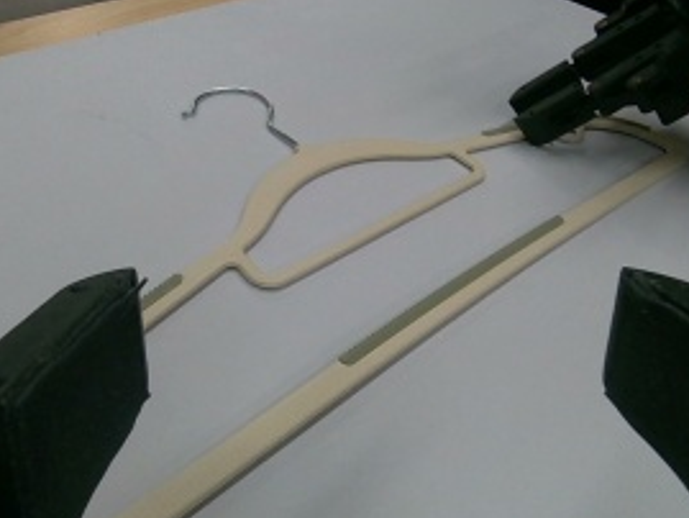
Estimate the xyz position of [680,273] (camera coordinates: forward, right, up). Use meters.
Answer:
(0.274, 0.162, -0.007)

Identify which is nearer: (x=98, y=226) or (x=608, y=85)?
(x=98, y=226)

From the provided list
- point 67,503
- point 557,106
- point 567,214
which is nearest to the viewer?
point 67,503

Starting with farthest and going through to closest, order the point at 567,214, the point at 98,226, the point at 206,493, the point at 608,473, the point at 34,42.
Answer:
the point at 34,42, the point at 567,214, the point at 98,226, the point at 608,473, the point at 206,493

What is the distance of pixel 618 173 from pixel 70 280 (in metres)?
0.297

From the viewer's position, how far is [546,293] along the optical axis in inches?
9.96

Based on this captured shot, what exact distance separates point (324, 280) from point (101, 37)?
261 mm

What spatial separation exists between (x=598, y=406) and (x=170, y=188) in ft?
0.693

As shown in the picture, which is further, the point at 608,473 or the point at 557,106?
the point at 557,106

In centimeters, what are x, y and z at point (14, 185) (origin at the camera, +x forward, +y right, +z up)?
(25.8, -15.9, 3.5)

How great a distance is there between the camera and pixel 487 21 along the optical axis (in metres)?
0.465

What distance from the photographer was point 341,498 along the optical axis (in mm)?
176

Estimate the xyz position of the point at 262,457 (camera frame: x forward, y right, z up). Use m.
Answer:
(0.181, -0.027, -0.066)

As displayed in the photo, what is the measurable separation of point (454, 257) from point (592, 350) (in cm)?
7.0

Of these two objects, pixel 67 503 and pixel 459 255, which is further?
pixel 459 255

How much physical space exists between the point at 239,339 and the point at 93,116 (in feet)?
0.575

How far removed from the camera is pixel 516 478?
7.45 inches

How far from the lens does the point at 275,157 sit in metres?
0.300

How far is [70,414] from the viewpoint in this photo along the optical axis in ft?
0.232

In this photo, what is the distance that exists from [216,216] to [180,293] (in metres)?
0.051

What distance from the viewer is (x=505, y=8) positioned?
490 millimetres

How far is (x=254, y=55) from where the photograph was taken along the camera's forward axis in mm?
379

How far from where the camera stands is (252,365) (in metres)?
0.207
